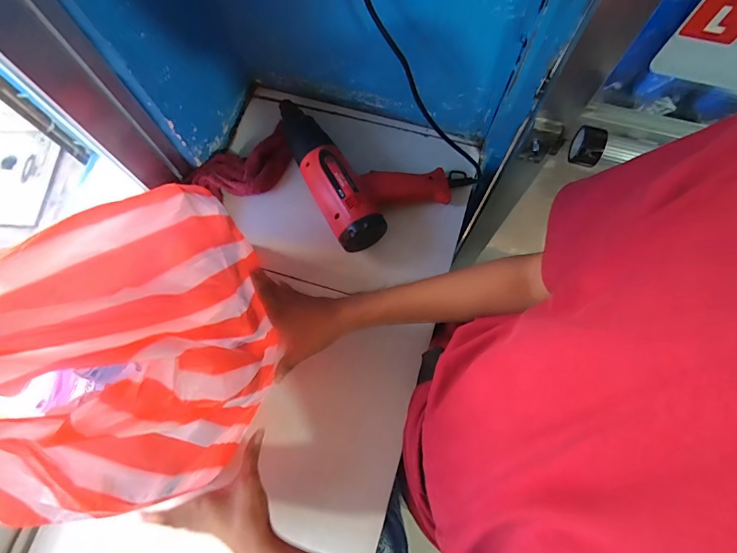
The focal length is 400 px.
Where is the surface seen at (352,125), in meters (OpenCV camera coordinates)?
(-0.027, -0.252, 0.674)

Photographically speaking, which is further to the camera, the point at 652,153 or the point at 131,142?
the point at 131,142

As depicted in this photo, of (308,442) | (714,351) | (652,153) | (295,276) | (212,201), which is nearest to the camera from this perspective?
(714,351)

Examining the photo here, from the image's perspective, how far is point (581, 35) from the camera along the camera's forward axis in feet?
1.319

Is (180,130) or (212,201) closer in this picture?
(212,201)

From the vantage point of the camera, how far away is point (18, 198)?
65.71 inches

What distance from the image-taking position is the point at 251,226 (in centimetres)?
62.2

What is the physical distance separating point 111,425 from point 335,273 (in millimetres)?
360

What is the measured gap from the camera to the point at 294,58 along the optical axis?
2.046ft

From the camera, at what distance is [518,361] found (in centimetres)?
30.1

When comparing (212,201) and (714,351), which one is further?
(212,201)

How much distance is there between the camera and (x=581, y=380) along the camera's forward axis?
0.235 metres

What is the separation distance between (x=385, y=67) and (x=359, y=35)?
5.7 centimetres

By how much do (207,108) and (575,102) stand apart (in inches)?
19.84

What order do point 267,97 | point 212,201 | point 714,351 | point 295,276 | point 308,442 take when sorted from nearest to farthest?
point 714,351
point 212,201
point 308,442
point 295,276
point 267,97

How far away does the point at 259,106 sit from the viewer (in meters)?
0.671

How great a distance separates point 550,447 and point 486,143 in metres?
0.472

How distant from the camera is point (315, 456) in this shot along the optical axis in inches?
20.59

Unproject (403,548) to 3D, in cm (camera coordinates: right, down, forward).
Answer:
(8.0, 61.9, 91.6)

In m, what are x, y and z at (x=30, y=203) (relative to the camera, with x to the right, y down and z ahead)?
(-1.424, -0.306, 1.693)

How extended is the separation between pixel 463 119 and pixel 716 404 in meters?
0.537

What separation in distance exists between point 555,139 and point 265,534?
558 mm

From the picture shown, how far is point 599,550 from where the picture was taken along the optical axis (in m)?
0.197
